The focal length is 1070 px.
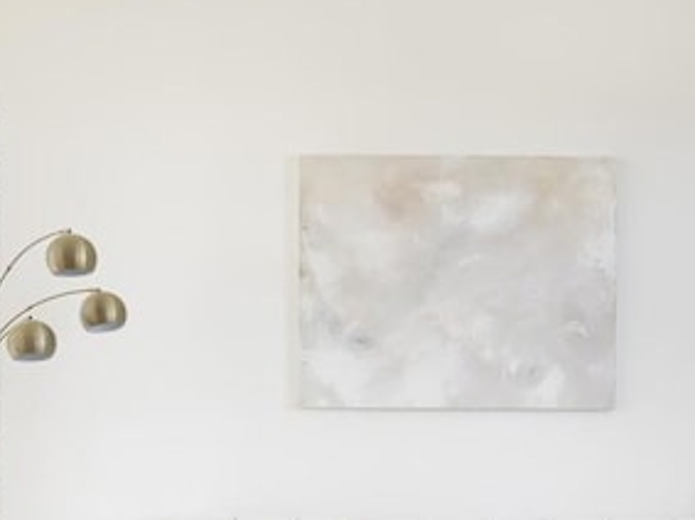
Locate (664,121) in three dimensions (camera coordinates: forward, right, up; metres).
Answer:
(4.85, 1.46, 0.64)

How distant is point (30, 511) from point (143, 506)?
1.68ft

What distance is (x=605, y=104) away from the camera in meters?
4.88

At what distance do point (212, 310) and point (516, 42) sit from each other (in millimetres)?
1862

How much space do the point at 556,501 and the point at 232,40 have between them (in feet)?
8.48

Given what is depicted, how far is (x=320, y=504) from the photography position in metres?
4.85

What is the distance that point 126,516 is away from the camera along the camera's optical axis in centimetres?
493

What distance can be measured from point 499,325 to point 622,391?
2.11 ft

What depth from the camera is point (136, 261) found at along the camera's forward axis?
16.5 ft

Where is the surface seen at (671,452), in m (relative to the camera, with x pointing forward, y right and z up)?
(4.72, 1.48, -0.88)

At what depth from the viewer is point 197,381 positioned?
16.3 ft

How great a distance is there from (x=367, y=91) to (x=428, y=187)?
528 millimetres

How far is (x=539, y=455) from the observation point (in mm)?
4782

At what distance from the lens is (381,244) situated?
16.1 feet

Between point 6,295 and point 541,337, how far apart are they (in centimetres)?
246

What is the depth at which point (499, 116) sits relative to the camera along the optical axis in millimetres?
4926

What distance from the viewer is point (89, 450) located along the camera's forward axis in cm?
497

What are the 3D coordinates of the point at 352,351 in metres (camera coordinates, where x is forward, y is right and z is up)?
(4.86, 0.03, -0.42)
